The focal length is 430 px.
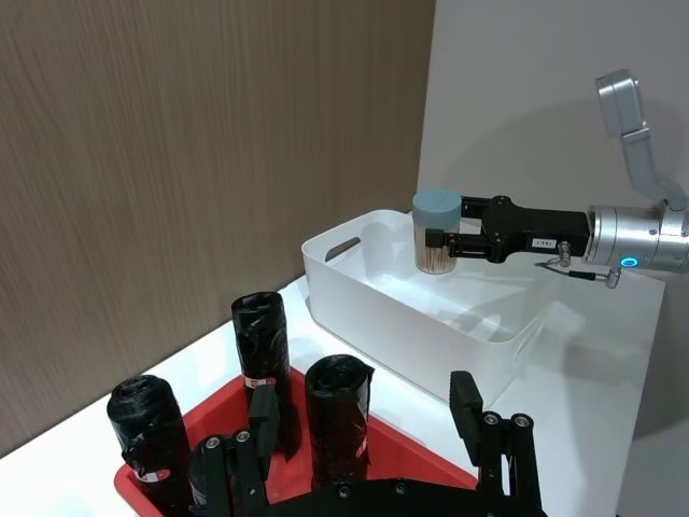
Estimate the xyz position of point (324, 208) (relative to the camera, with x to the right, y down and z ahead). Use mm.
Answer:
(-37, -73, 710)

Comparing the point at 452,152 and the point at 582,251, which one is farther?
the point at 452,152

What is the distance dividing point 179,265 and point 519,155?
24.50 inches

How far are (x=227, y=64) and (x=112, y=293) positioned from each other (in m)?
0.287

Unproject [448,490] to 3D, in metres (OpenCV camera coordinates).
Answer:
(0.032, 0.075, 0.132)

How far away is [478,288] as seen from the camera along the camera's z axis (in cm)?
61.5

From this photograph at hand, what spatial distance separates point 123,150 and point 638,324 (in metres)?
0.715

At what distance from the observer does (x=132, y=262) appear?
0.466 m

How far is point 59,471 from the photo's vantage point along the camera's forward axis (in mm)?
410

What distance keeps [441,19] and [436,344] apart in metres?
0.632

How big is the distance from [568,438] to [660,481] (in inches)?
22.28

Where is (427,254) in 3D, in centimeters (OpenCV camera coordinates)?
(8.5, 0.3, 44.3)

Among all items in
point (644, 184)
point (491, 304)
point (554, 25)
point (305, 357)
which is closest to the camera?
point (644, 184)

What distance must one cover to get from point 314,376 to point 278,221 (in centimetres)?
36.6

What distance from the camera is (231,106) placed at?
504 mm

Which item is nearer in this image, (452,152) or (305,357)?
(305,357)

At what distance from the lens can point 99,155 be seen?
404 mm

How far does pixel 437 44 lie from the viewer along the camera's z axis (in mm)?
806

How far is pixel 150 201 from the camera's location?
1.510ft

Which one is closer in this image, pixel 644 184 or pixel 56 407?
pixel 644 184

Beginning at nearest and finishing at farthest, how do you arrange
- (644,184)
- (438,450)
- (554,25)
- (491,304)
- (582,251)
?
1. (644,184)
2. (582,251)
3. (438,450)
4. (491,304)
5. (554,25)

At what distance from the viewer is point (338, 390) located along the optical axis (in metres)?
0.290

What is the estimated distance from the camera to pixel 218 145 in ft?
1.661
